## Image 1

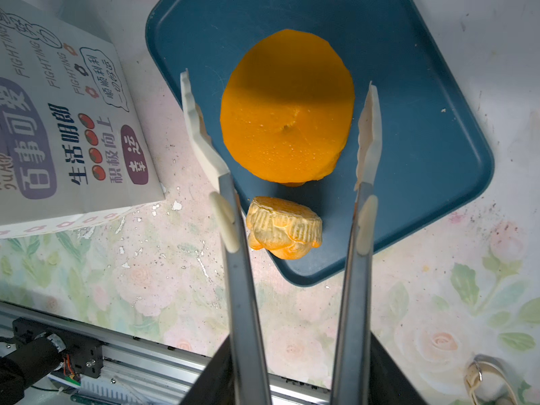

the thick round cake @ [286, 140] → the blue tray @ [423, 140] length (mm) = 161
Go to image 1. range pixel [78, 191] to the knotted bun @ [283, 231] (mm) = 206
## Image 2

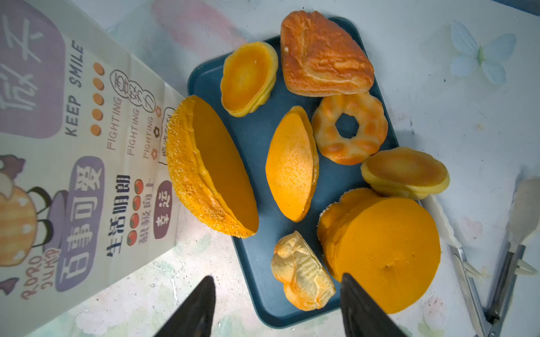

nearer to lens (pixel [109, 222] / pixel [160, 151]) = pixel [109, 222]
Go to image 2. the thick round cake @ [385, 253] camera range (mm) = 197
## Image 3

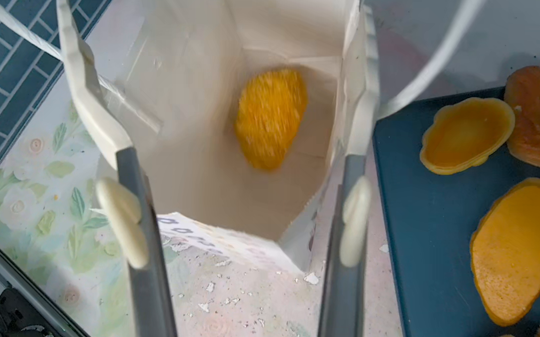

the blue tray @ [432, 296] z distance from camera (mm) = 391
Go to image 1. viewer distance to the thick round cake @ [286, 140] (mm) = 199
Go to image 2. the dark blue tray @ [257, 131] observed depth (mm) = 289
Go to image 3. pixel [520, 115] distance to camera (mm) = 404
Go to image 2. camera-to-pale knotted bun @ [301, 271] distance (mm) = 202
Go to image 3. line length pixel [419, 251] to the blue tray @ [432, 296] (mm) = 47
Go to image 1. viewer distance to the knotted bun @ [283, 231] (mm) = 220
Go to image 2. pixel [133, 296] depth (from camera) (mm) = 287
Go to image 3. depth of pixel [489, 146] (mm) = 380
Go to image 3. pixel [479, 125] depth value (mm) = 386
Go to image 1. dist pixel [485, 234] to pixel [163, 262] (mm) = 440
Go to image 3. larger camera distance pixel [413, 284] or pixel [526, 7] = pixel [526, 7]
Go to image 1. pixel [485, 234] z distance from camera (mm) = 232
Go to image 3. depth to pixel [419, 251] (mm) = 407
